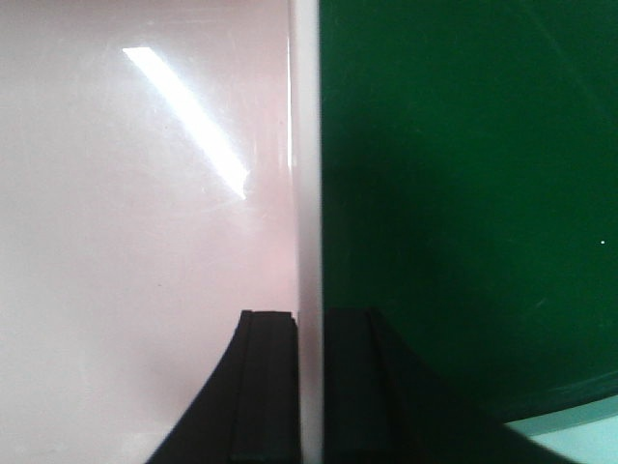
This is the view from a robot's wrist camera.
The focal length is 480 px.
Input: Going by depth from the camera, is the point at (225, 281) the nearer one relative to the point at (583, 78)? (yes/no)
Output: Yes.
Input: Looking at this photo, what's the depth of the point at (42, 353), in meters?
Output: 0.197
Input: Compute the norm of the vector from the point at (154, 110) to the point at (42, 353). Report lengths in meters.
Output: 0.110
